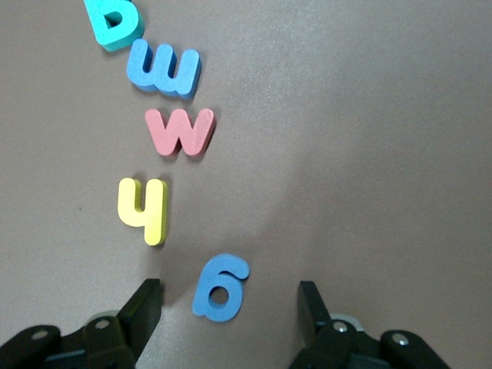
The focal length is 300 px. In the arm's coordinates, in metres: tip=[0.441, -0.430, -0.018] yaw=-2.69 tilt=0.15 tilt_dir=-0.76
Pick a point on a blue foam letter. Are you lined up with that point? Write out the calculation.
Blue foam letter: at (224, 272)
Going straight down, the gripper lands at: (229, 300)
Offset right in the image ≈ -0.001 m
Offset up in the image ≈ 0.018 m
Image right, in the arm's axes = (cos(yaw), sin(yaw)) = (cos(-2.69), sin(-2.69)) = (-0.900, -0.436)
Image up, in the arm's axes = (-sin(yaw), cos(yaw)) = (0.436, -0.900)
Move = offset right × image right + offset up × image up = -0.001 × (-0.900, -0.436) + 0.018 × (0.436, -0.900) = (0.009, -0.016) m
Goal = tip + move = (0.441, -0.430) + (0.009, -0.016) = (0.450, -0.446) m
Length of the move = √(0.009² + (-0.016)²) = 0.018 m
Lined up (within 0.02 m)? 0.018 < 0.02, so yes
